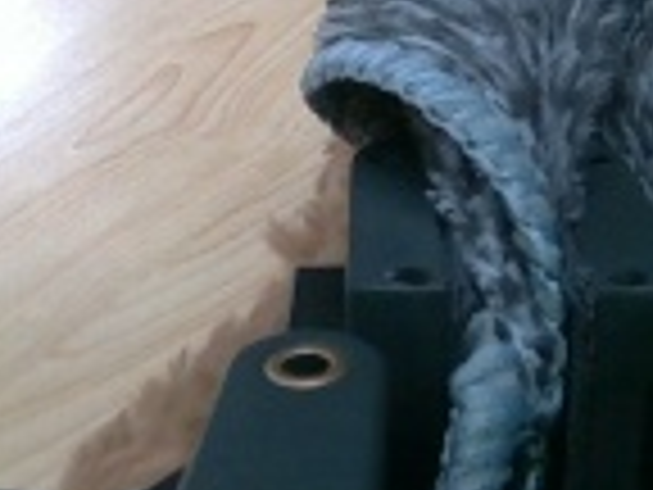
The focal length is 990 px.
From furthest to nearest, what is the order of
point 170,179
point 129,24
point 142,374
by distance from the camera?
1. point 129,24
2. point 170,179
3. point 142,374

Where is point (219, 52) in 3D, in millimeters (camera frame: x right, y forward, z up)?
(-29, 281, 54)

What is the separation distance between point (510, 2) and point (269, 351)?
2.49 inches

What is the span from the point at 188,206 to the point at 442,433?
0.170m

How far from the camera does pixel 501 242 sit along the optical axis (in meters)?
0.093

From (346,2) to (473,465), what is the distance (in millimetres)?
57

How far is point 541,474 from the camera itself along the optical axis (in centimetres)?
8.9

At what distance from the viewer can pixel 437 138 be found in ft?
0.323

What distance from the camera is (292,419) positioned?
0.236 feet

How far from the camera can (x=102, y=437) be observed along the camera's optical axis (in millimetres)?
213

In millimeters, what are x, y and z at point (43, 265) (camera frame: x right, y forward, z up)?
(-67, 244, -5)

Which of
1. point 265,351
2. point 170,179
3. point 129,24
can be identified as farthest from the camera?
point 129,24

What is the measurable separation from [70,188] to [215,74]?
5.1 centimetres

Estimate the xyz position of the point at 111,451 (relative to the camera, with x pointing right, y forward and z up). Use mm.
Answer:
(-44, 210, -43)

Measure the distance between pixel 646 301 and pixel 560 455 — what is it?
0.056 ft

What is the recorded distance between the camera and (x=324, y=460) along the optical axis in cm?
6.7

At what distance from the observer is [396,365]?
0.086m

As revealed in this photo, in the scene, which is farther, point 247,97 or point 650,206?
point 247,97

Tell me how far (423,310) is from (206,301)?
15.4cm

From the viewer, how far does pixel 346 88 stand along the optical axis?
0.351ft

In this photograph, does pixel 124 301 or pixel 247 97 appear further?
pixel 247 97

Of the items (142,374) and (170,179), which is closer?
(142,374)

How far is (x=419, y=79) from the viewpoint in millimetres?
98
